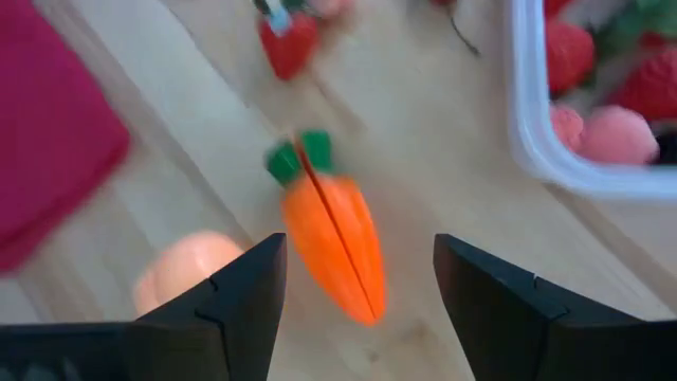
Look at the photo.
[request] Tell which is farther away: point (78, 229) or the carrot at (333, 238).
[reply] That's point (78, 229).
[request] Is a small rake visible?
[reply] No
